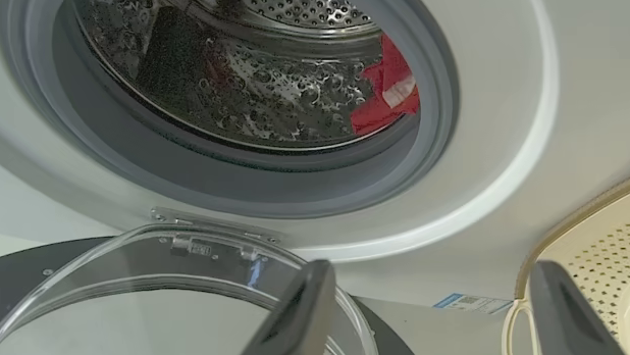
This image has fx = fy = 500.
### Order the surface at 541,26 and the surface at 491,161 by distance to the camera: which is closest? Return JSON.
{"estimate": "surface at 541,26"}

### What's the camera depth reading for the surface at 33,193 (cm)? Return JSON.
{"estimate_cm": 49.8}

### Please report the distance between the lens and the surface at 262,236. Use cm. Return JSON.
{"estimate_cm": 56.3}

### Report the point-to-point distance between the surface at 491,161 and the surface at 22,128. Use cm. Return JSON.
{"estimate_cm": 38.1}

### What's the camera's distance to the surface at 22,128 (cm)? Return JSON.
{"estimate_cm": 44.8}

